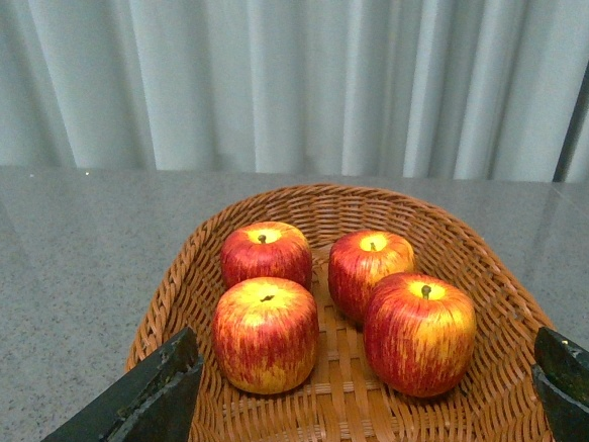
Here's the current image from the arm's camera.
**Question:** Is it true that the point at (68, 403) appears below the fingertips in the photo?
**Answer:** yes

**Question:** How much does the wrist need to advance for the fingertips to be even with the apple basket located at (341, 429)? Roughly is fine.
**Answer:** 7 centimeters

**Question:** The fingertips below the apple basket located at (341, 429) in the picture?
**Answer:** no

